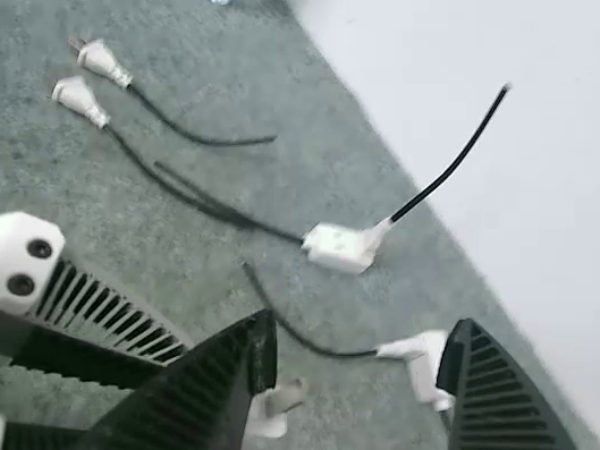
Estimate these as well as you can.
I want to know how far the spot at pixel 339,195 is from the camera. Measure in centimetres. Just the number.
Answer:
45.5
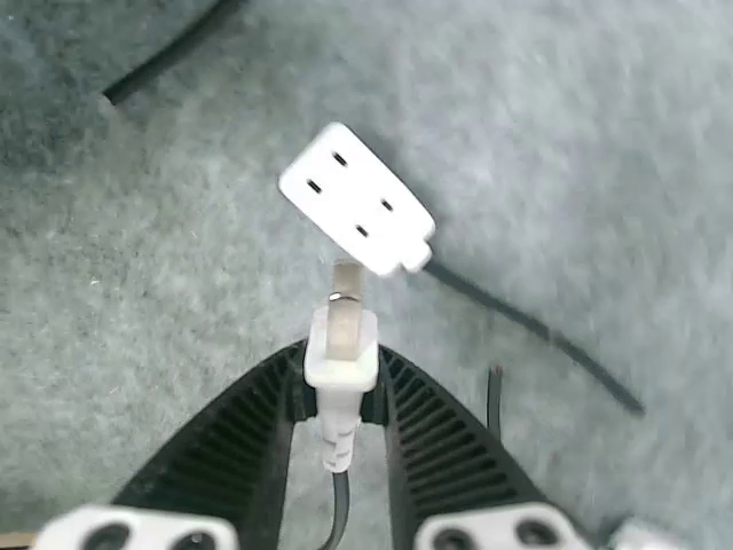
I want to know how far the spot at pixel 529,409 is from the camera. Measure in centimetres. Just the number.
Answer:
22.2
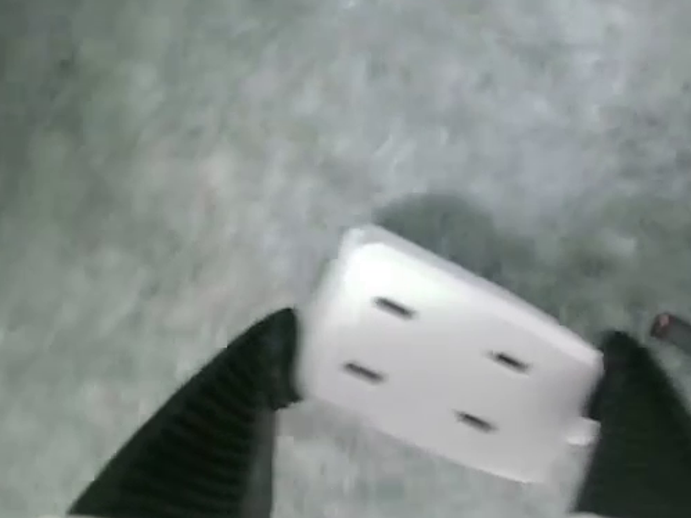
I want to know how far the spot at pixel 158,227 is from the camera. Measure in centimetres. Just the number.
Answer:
12.6
